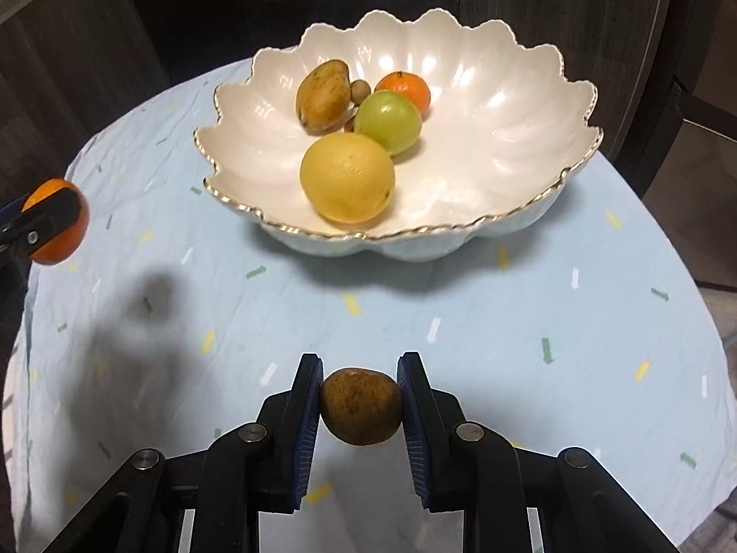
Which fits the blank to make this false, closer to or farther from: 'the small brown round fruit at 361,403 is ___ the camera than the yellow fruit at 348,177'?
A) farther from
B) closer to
A
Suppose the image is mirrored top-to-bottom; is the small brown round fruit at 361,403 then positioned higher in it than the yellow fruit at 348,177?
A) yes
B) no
A
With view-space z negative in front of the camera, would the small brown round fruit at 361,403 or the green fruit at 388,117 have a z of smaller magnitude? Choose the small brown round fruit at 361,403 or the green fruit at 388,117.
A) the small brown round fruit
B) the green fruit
A
